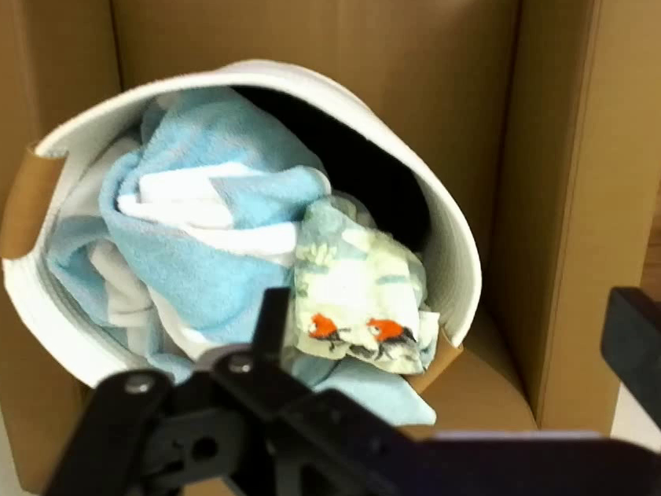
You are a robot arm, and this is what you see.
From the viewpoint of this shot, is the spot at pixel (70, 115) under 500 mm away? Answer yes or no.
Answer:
No
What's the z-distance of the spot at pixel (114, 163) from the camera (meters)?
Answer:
About 0.517 m
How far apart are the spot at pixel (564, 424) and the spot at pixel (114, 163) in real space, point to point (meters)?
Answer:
About 0.597 m
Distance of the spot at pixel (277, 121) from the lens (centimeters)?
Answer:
About 57.7 cm
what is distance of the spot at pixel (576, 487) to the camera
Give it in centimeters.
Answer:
About 8.4 cm
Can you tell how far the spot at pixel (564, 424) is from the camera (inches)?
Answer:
About 27.9 in
